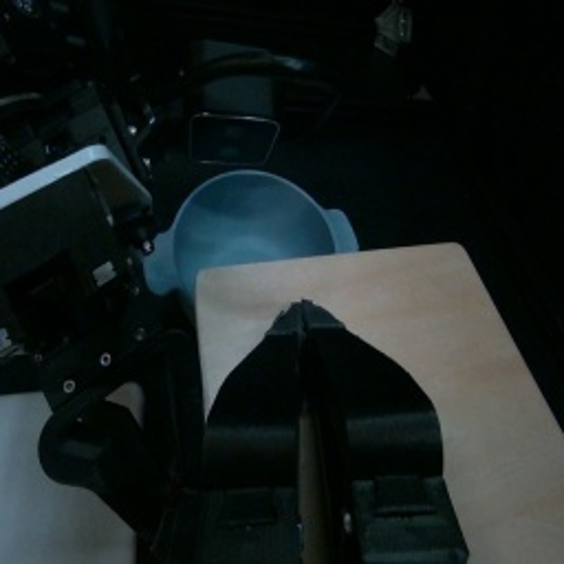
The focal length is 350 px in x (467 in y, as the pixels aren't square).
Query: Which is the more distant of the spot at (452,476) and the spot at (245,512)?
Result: The spot at (452,476) is deeper.
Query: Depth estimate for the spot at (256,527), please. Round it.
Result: Close to 0.07 m.
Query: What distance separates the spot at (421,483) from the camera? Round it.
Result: Its depth is about 0.07 m.
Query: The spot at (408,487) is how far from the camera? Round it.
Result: It's about 0.07 m away.
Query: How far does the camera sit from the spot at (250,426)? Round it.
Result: About 0.07 m.
